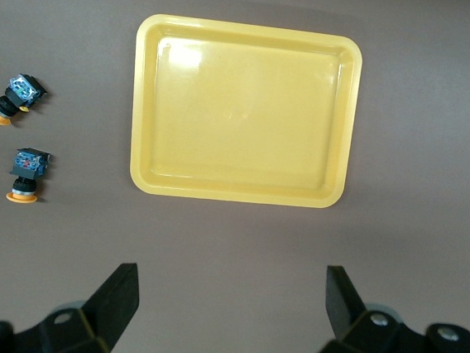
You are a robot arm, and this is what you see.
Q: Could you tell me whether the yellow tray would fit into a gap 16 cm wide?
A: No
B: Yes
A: A: No
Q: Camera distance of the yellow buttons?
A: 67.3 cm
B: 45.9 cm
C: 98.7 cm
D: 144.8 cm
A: B: 45.9 cm
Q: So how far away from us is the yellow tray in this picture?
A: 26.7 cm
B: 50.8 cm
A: B: 50.8 cm
